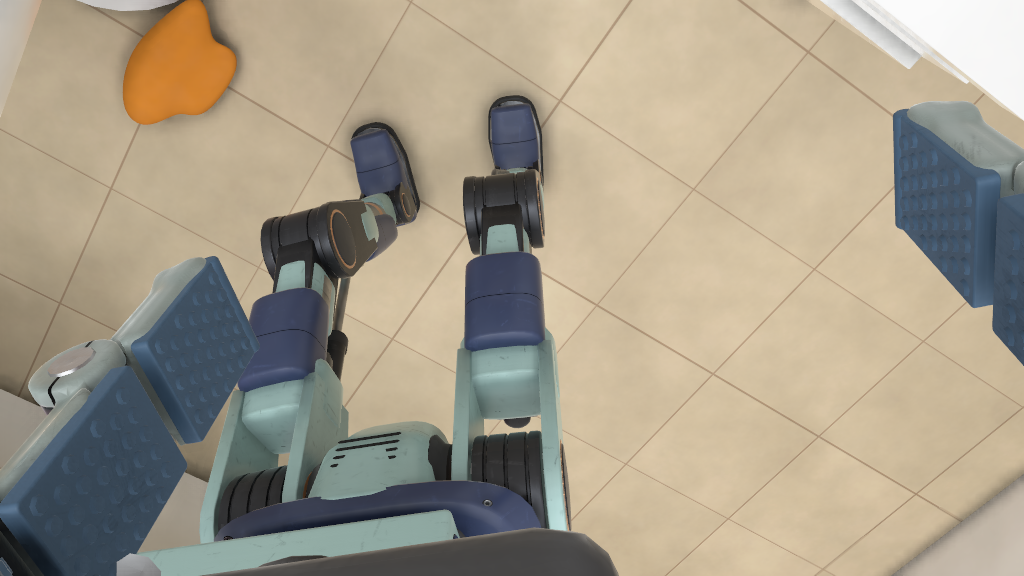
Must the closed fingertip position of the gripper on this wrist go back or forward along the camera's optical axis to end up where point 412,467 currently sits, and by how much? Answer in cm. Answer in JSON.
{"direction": "forward", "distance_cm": 55.7}

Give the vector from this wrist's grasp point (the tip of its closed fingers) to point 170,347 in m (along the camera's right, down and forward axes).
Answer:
(-0.071, 0.021, -0.017)

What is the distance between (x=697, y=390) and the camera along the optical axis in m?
1.746

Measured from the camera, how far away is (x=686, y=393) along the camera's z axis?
1751 millimetres

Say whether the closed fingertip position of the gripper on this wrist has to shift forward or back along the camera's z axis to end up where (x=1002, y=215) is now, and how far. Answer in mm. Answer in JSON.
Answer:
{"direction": "back", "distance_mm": 52}

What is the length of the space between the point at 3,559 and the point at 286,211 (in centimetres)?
149.7

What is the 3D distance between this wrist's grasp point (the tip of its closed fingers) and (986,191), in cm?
8.0

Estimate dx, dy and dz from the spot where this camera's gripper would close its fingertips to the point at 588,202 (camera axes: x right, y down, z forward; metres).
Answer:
(0.135, -0.149, 1.363)

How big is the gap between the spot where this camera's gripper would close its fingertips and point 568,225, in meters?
1.395

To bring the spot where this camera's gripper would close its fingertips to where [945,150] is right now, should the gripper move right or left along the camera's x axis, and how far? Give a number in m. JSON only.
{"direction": "right", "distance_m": 0.064}

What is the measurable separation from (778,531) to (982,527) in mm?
444

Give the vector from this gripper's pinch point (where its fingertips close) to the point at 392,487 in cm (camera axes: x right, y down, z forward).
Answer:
(-10.8, 17.8, 52.4)

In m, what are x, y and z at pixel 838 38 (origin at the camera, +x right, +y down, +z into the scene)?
(0.546, -0.417, 1.378)

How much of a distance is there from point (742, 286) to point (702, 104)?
38.4 cm

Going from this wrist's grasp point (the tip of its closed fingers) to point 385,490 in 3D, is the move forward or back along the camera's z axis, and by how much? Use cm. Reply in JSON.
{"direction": "forward", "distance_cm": 52.2}

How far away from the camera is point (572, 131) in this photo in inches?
57.75

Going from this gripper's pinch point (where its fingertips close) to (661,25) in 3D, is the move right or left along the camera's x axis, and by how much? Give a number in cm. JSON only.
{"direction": "right", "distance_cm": 24.2}

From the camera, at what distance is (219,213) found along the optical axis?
155.9 centimetres

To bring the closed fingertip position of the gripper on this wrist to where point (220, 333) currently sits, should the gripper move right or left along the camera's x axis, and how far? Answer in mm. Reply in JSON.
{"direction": "left", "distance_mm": 68}

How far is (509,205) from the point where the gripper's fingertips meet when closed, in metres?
0.824
